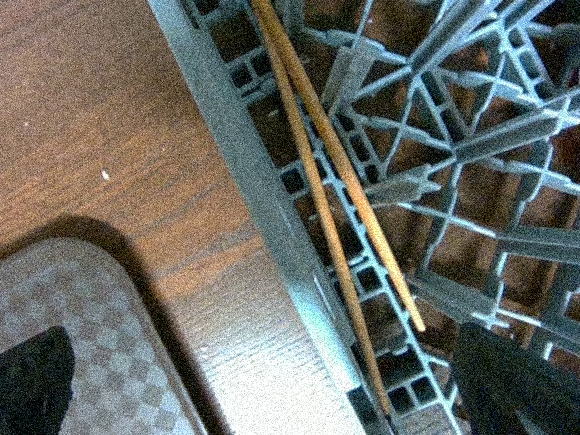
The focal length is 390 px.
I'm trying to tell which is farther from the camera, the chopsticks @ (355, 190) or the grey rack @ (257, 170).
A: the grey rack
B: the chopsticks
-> B
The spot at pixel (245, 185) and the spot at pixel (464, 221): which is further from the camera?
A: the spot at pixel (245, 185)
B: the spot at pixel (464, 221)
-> B
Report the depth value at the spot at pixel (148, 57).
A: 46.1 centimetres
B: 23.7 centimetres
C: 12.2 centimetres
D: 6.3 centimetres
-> B
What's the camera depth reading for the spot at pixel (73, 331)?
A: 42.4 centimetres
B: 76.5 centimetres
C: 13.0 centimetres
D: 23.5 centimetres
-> D
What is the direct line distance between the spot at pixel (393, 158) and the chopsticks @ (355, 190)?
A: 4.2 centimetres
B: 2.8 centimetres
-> A
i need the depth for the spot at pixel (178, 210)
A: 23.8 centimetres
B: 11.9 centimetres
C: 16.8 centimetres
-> A
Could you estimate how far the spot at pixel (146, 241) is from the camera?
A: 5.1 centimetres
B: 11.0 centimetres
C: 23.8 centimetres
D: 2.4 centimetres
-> C
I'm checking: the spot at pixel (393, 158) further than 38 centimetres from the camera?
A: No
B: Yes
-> A
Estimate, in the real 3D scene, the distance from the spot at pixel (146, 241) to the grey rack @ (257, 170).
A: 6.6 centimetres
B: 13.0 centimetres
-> B
